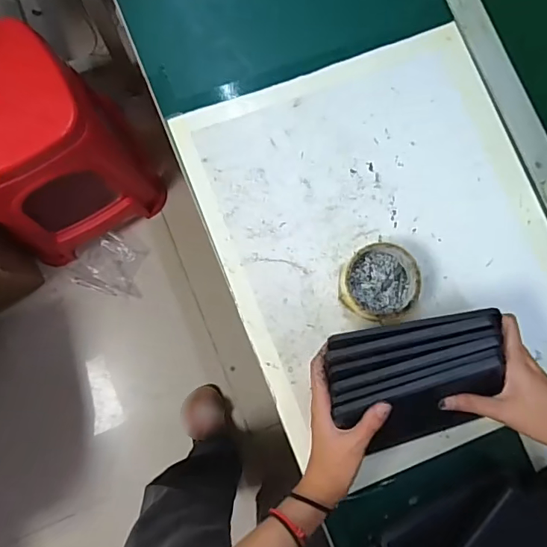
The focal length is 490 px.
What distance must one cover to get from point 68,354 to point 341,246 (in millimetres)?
981

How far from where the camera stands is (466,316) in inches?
18.02

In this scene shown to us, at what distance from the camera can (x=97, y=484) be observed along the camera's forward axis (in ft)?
4.247

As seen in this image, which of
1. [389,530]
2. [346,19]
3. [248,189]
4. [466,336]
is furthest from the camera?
[346,19]

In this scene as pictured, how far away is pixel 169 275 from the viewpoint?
1.332m

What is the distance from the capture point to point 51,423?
1307mm

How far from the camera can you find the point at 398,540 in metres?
0.500

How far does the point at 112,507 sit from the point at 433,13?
50.93 inches

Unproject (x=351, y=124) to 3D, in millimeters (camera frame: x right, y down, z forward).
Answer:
(98, -185, 605)

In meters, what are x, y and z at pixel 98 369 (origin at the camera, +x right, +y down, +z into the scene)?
(-0.458, 0.251, 1.313)

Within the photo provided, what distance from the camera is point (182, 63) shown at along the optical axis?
1.978 ft

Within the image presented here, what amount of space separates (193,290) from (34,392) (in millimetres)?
482

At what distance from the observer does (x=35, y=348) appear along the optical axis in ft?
4.237

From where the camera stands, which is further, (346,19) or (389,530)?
(346,19)

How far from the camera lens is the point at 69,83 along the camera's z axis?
909 mm

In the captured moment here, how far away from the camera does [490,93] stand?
0.622 meters

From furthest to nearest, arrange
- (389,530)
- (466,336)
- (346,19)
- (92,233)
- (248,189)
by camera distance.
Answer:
(92,233) > (346,19) > (248,189) > (389,530) > (466,336)

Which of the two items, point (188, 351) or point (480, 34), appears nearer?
point (480, 34)

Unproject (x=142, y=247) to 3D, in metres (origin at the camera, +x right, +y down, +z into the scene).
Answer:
(-0.347, -0.070, 1.315)

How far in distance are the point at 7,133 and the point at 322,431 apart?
77.8cm

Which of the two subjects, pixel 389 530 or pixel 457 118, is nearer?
pixel 389 530

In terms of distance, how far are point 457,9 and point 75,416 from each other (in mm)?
1250

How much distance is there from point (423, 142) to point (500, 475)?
39.0cm
